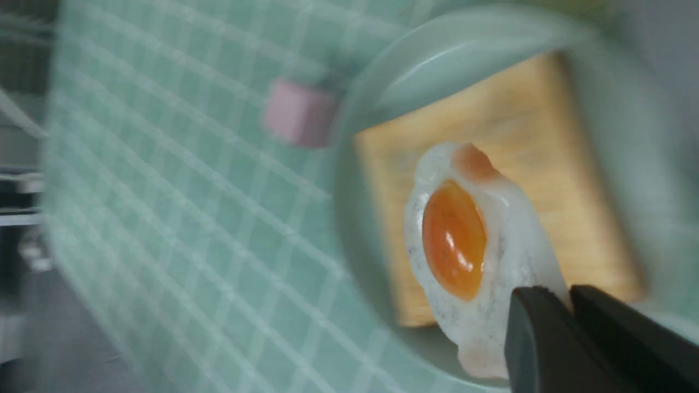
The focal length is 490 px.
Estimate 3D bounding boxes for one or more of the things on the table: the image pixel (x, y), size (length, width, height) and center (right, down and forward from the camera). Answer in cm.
pink cube: [303, 115], [3.9, 2.6, 3.5], [-3.2, -5.5, 33.5] cm

